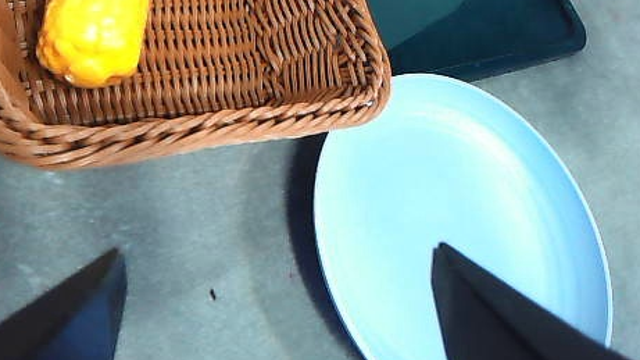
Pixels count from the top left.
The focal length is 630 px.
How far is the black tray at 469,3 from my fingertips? 39.9 cm.
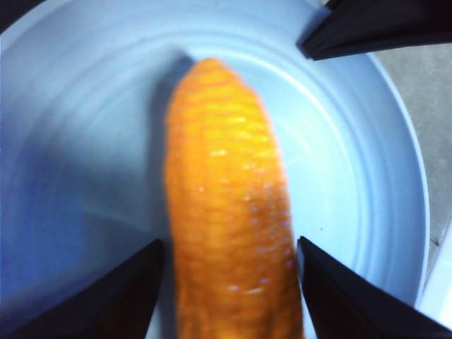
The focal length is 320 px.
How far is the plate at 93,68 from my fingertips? 8.5 cm.
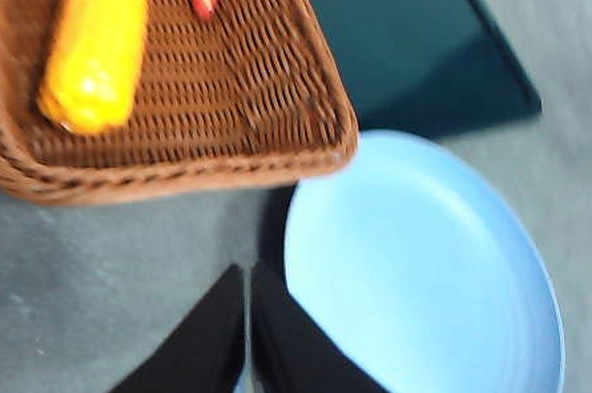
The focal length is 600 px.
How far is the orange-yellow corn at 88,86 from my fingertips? 18.4 cm.
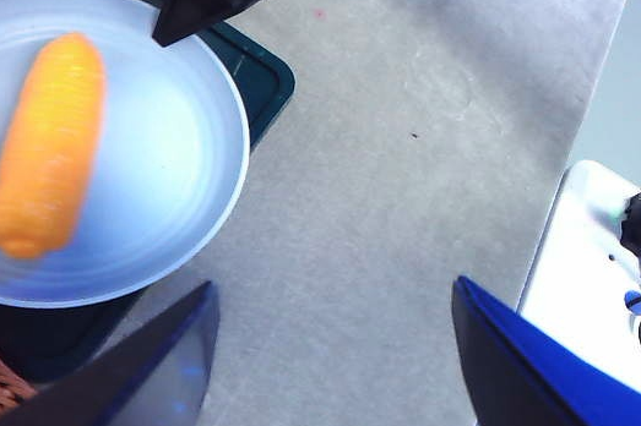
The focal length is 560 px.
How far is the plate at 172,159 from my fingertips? 27.6 cm.
